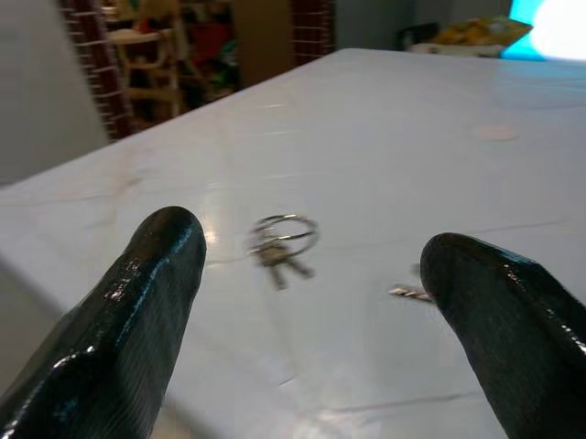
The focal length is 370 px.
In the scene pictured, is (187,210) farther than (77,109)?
No

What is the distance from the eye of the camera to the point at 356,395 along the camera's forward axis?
0.170 meters

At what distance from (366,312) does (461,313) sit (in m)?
0.125

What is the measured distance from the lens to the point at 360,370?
0.180 m

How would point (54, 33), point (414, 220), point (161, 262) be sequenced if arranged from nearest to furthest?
point (161, 262) → point (414, 220) → point (54, 33)

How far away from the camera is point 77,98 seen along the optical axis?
830mm

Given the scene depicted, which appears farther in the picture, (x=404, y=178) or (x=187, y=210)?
(x=404, y=178)

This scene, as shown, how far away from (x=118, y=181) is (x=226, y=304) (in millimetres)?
228

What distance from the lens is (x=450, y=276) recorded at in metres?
0.093

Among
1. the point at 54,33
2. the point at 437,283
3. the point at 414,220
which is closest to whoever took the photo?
the point at 437,283

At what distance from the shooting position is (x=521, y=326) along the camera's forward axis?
6.8 cm

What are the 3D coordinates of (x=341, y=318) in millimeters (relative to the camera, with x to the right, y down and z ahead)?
(25, 54, 208)

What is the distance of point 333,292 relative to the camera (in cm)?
22.5

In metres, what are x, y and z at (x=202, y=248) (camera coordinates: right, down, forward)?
(-0.026, 0.008, 0.103)

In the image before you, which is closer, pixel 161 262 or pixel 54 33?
pixel 161 262

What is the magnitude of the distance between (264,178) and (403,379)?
0.751 feet

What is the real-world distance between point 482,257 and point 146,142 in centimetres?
46.2

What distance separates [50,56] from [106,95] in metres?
0.130

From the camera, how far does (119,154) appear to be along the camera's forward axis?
17.43 inches

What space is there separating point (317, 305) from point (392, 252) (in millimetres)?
67

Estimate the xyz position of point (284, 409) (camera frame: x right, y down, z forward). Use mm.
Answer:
(-5, 85, 167)

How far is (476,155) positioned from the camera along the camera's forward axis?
1.193 feet

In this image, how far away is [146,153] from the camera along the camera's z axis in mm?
439
